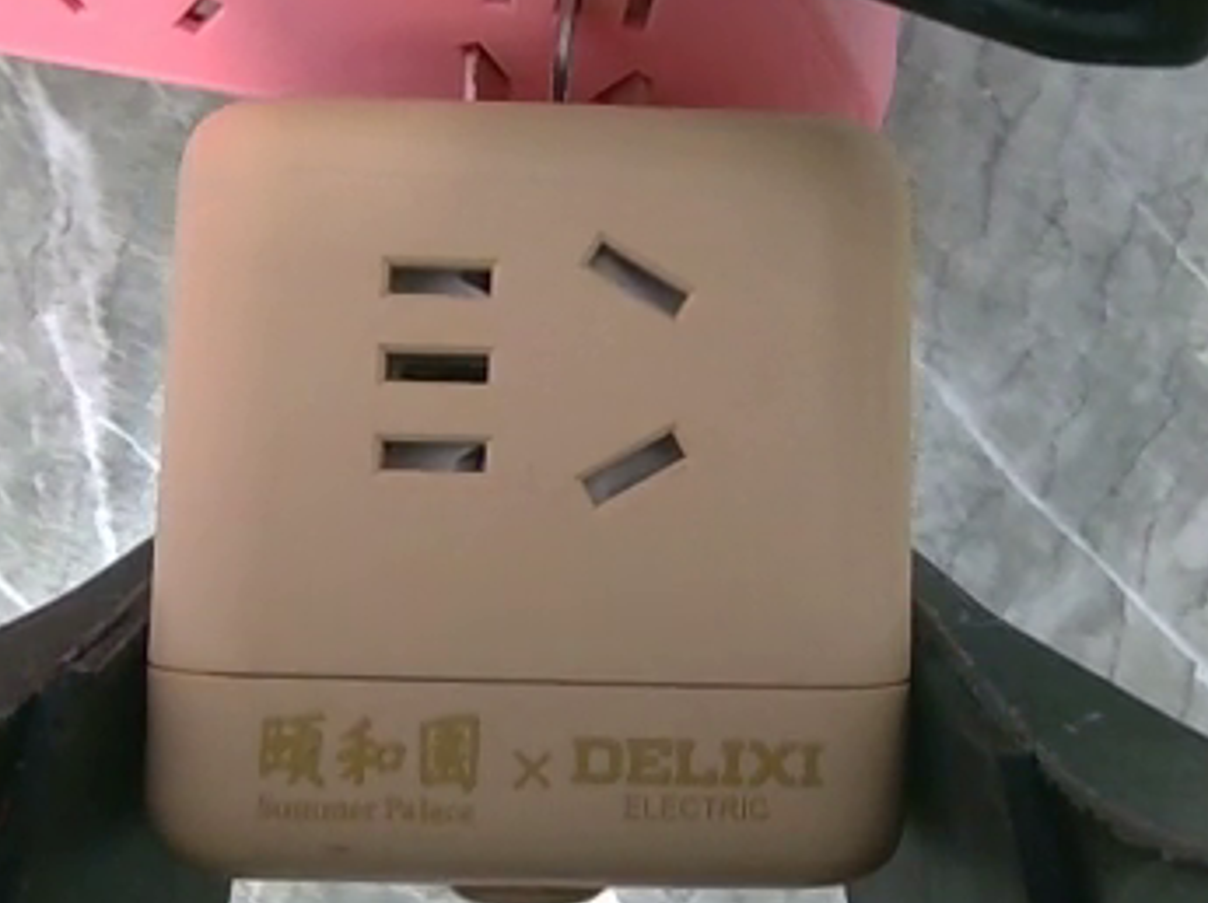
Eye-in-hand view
**Question:** If this photo were flipped upside down, would the metal prong appear above the tan cube socket adapter?
A. yes B. no
**Answer:** B.

**Question:** If y counts upward from the bottom of the image, does min(y of the metal prong, y of the tan cube socket adapter) equal the y of the metal prong?
A. yes B. no
**Answer:** B.

